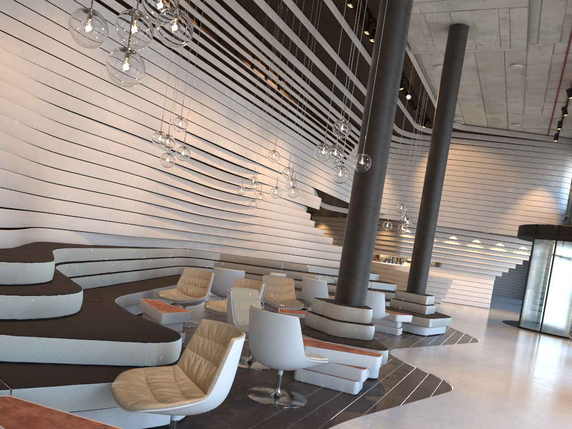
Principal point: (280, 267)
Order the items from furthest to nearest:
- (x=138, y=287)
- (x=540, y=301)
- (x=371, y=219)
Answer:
(x=540, y=301)
(x=138, y=287)
(x=371, y=219)

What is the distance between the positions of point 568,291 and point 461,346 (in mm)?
5433

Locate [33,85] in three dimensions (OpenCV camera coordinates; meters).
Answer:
(-2.73, -2.02, 5.45)

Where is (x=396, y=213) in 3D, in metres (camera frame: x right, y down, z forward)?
(4.14, -1.93, 17.59)

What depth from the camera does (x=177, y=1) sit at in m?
2.24

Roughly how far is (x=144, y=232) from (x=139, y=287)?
1039mm

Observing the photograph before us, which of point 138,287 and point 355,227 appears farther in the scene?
point 138,287

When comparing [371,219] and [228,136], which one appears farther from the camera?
[228,136]

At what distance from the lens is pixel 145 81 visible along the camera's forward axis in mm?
7018

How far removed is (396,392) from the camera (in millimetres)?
4953

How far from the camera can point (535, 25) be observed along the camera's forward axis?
946 centimetres

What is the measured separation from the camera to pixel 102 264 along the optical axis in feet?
21.3

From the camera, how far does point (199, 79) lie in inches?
318

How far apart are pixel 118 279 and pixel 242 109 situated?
4243 millimetres

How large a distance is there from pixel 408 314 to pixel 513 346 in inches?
88.0

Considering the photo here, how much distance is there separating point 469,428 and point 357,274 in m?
2.17

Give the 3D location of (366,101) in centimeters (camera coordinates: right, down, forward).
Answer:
(101, -196, 581)

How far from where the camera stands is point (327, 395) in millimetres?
4514

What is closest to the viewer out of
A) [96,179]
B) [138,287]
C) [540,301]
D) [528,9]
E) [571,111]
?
[96,179]

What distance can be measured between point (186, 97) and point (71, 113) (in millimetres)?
2283

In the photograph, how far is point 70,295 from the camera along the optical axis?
358 cm

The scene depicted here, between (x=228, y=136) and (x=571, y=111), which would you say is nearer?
(x=228, y=136)

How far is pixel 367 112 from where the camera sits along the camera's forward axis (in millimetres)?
5764
